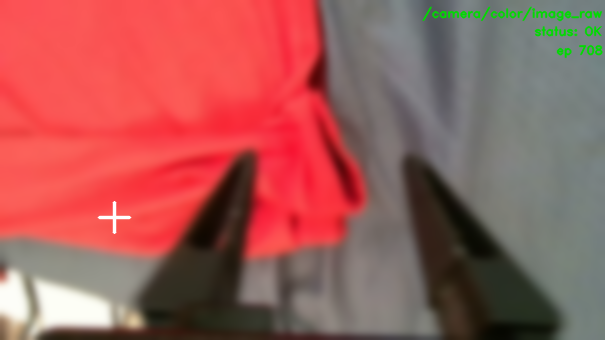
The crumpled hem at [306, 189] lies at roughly 15.4 centimetres from the camera.
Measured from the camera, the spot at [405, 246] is 17.3 centimetres away.
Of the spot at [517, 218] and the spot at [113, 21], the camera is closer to the spot at [517, 218].
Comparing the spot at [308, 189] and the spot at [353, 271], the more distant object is the spot at [353, 271].
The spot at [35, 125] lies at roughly 24.6 centimetres from the camera.
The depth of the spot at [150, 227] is 22.9 centimetres.
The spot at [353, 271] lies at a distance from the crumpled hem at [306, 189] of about 7.3 centimetres.
